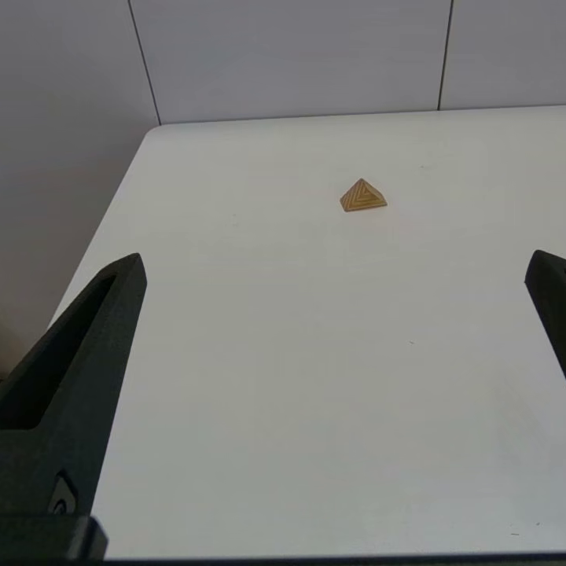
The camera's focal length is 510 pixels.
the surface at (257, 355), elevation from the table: 0cm
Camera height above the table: 32cm
